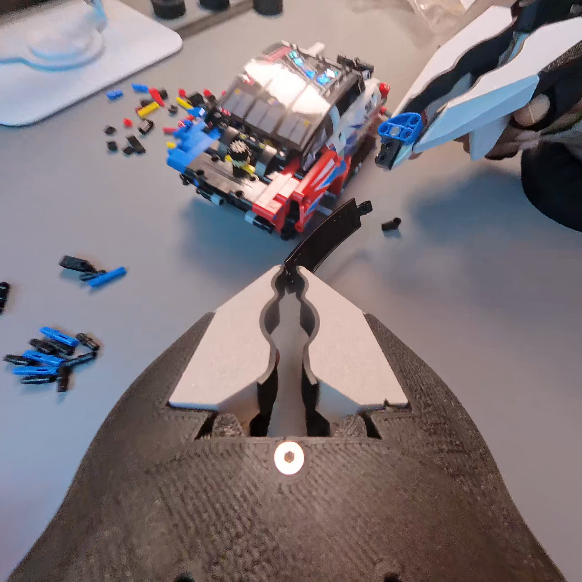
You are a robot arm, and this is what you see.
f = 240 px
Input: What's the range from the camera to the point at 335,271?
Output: 19.8 centimeters
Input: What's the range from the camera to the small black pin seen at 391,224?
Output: 21.2 centimeters
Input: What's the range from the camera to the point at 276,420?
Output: 15.4 centimeters
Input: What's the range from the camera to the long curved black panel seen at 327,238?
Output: 16.9 centimeters
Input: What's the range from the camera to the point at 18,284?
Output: 17.7 centimeters
